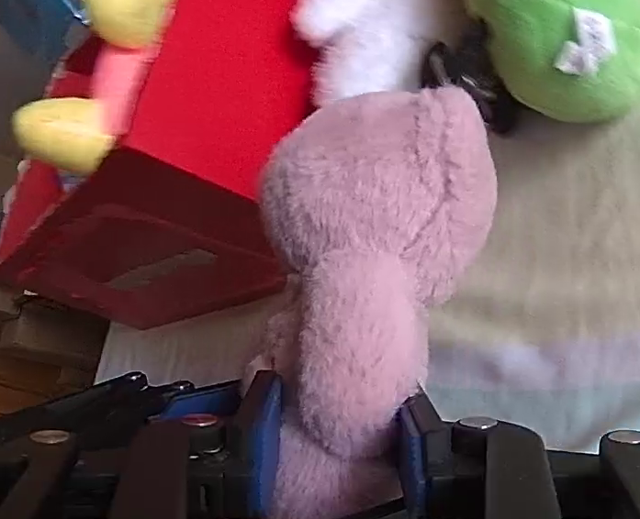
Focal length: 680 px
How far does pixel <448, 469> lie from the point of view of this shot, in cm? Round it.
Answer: 10 cm.
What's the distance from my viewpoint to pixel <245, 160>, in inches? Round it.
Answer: 10 in.
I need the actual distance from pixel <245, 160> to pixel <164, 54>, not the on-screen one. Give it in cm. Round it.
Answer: 5 cm.
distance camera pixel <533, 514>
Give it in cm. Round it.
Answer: 7 cm.
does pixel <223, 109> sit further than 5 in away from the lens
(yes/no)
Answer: Yes.
